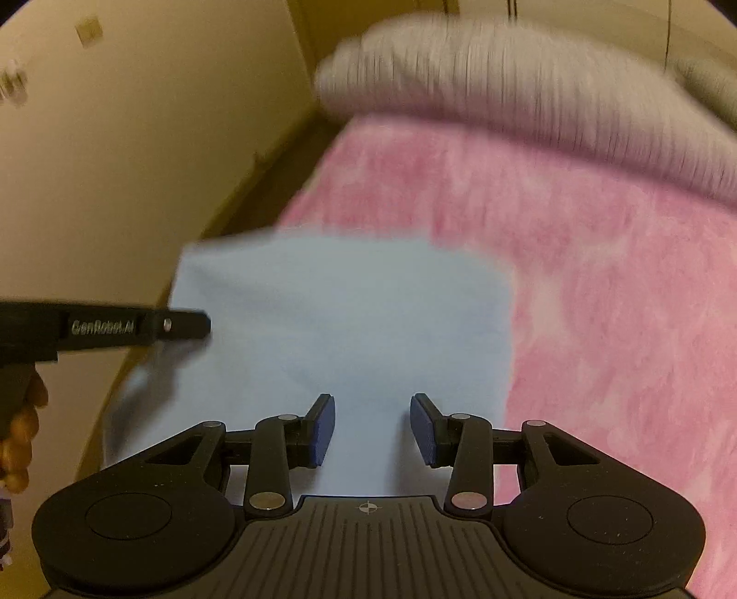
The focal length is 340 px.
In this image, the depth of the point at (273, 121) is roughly 1247 millimeters.
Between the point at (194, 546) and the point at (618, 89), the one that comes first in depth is the point at (194, 546).
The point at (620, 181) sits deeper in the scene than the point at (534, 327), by 88 millimeters.
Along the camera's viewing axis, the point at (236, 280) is 203 millimeters out.
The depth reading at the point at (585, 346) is 215 millimeters.
